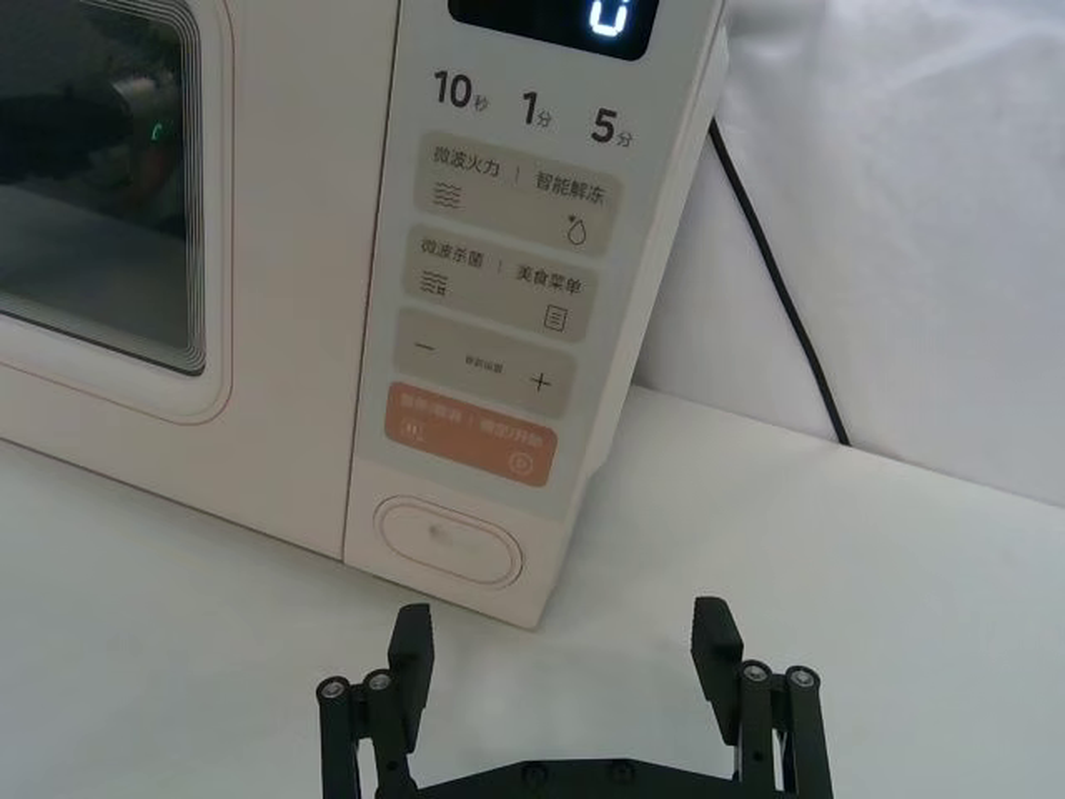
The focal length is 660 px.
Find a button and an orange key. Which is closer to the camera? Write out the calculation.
Button: at (446, 543), depth ≈ 24.1 cm
Orange key: at (470, 433), depth ≈ 21.9 cm
Depths: 21.9 < 24.1
Closer to the camera: orange key
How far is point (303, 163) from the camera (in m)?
0.20
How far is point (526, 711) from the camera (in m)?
0.23
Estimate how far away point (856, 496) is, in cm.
42.6
